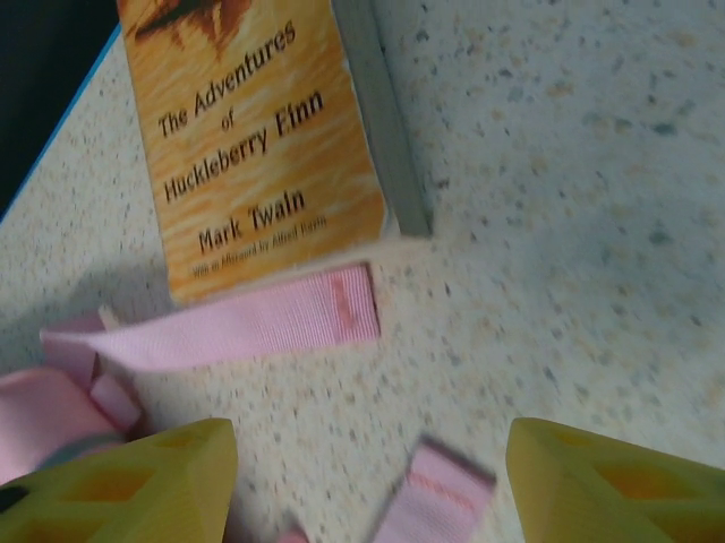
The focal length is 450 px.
Is the robot's tool lined up with the orange paperback, allowing 3.9 cm of error? (Y/N)
N.
What's the remaining forward stroke to the orange paperback in centimetres? Digits only.
8.2
